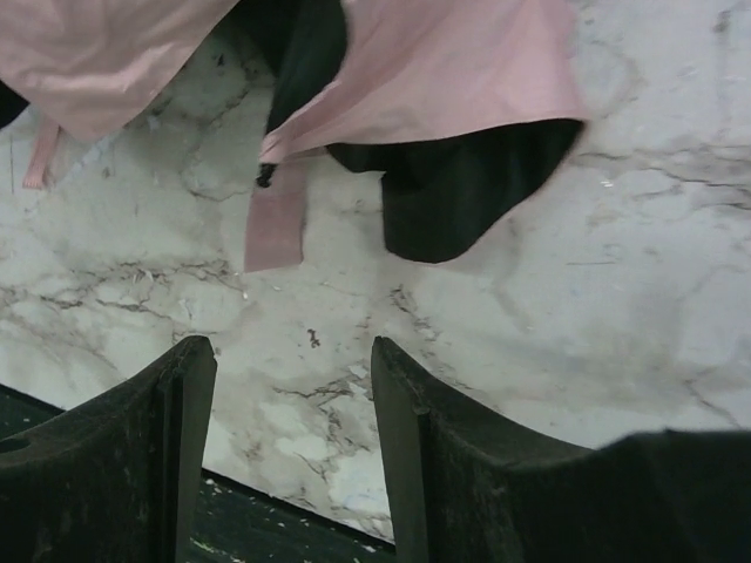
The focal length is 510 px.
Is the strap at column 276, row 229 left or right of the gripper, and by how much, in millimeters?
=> left by 10
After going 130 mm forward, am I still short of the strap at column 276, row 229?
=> No
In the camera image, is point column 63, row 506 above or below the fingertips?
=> Below
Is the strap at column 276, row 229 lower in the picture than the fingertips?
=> No
